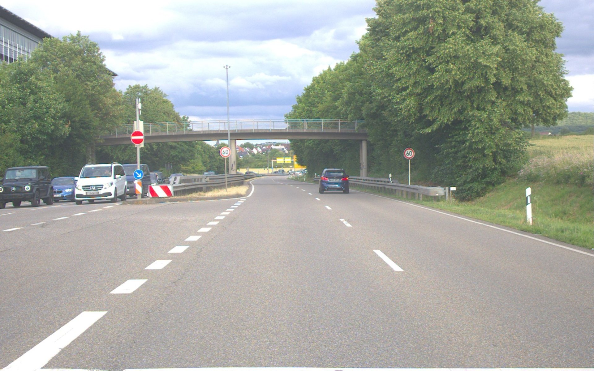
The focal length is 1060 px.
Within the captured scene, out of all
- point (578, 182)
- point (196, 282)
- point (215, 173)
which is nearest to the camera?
point (196, 282)

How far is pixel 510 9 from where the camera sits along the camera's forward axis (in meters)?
51.2

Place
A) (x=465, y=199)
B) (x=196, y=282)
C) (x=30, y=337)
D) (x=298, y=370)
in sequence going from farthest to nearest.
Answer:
(x=465, y=199), (x=196, y=282), (x=30, y=337), (x=298, y=370)

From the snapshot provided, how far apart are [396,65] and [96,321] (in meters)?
41.2

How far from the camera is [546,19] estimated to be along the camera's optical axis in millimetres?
50883

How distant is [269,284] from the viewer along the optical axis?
1373 cm

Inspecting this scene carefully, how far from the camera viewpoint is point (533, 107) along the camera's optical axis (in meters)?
49.2

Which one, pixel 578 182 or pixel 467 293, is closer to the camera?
pixel 467 293

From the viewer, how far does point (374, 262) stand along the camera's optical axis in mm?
17197

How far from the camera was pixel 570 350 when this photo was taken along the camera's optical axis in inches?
352

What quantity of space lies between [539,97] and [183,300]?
39.0 m

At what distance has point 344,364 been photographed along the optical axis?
819 centimetres

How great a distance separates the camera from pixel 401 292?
42.4 feet

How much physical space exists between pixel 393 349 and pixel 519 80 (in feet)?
137

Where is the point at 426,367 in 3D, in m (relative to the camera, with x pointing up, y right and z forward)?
(-1.40, 0.99, 8.00)

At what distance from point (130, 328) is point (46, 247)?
36.0ft

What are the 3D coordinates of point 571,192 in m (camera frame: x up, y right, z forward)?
(-0.39, 9.97, 38.27)

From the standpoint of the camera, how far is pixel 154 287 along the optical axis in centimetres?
1340

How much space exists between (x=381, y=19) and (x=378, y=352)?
51529mm

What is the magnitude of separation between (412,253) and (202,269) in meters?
4.81

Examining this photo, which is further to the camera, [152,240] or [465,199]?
[465,199]

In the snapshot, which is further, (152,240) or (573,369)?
(152,240)

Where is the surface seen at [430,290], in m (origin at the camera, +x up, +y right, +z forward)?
(-1.34, 1.69, 13.22)
